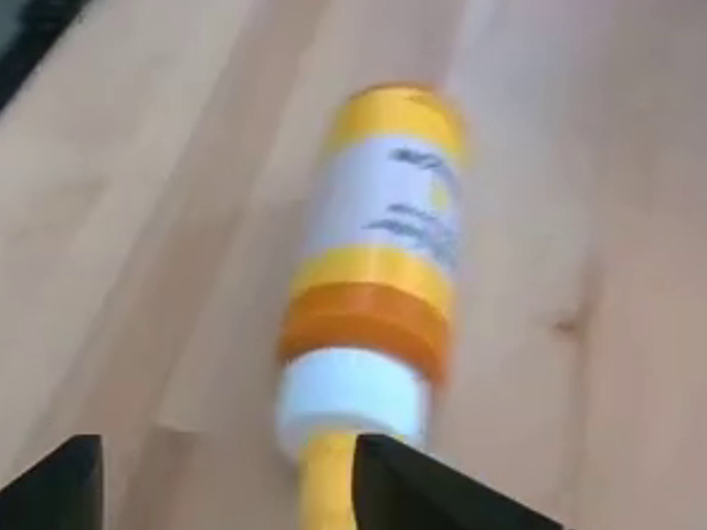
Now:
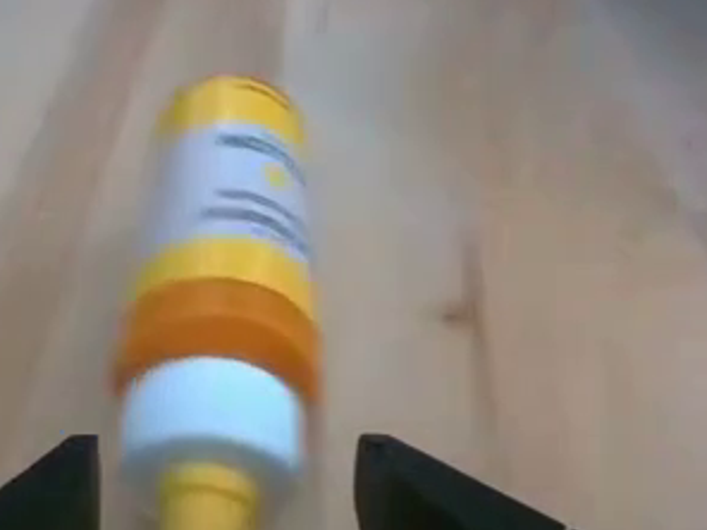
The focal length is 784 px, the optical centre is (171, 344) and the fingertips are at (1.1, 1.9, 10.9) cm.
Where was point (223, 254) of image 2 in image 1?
[378, 262]
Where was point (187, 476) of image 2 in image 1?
[328, 442]
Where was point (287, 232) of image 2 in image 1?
[438, 247]
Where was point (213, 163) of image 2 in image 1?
[377, 175]
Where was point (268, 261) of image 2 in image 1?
[417, 271]
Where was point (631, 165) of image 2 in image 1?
out of view
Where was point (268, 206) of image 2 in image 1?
[424, 220]
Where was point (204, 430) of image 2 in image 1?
[343, 408]
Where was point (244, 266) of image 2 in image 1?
[395, 274]
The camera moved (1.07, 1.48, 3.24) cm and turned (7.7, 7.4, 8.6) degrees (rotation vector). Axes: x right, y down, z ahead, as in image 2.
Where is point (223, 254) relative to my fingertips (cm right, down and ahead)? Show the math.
In image 1: (378, 262)
Lens distortion: small
Corrected for the turn = (378, 262) rotated by (-7.7, -7.4, -8.6) degrees = (266, 347)
Shift in y = 347 − 254 = 93 px
Pixels from centre = 347 − 344 = 3 px
Depth = (focal length × move down − pixels from centre × move ahead) / shift = (784 × 1.48 − 3 × 3.24) / 93 = (1160.32 − 9.72) / 93 = 1150.6 / 93 = 12.4 cm
Right of the camera = (x − centre x) × depth / focal length = (223 − 171) × 12.4 / 784 = 0.8 cm
Down from the camera = (y − centre y) × depth / focal length = (254 − 344) × 12.4 / 784 = -1.4 cm
From the fingertips = (right, down, depth) − fingertips = (0.8, -1.4, 12.4) − (1.1, 1.9, 10.9) = (-0.3, -3.3, 1.5) cm
Is that point where the fingertips would close? no
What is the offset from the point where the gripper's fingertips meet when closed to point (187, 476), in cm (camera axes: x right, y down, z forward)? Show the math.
In image 1: (328, 442)
Lens distortion: small
Corrected for the turn = (328, 442) rotated by (-7.7, -7.4, -8.6) degrees = (248, 531)
Shift in x = 248 − 187 = 61 px
Pixels from centre = 248 − 171 = 77 px
Depth = (focal length × move right − pixels from centre × move ahead) / shift = (784 × 1.07 − 77 × 3.24) / 61 = (838.88 − 249.48) / 61 = 589.4 / 61 = 9.7 cm
Right of the camera = (x − centre x) × depth / focal length = (187 − 171) × 9.7 / 784 = 0.2 cm
Down from the camera = (y − centre y) × depth / focal length = (476 − 344) × 9.7 / 784 = 1.6 cm
From the fingertips = (right, down, depth) − fingertips = (0.2, 1.6, 9.7) − (1.1, 1.9, 10.9) = (-0.9, -0.3, -1.2) cm
Is that point where the fingertips would close? yes
